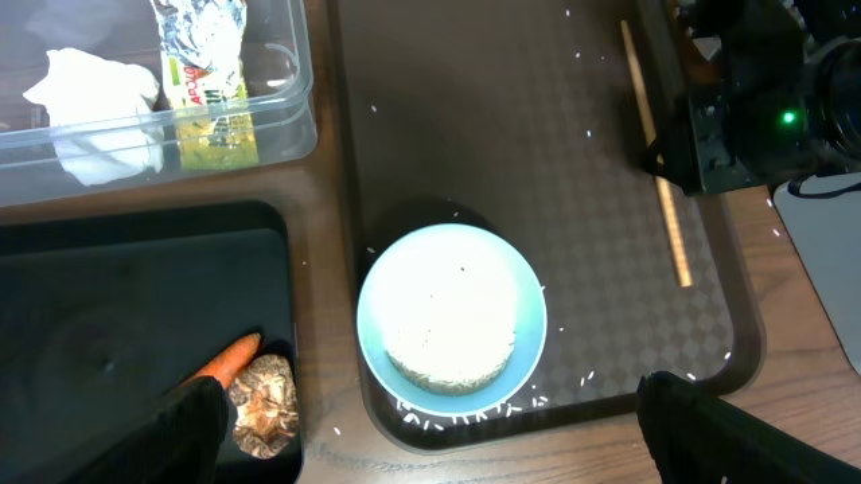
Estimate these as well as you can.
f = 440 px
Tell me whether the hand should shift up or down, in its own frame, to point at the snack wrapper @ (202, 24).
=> up
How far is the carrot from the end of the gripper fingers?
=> 23.0 cm
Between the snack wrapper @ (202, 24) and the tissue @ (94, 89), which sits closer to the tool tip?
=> the snack wrapper
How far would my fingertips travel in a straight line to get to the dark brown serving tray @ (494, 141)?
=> 28.7 cm
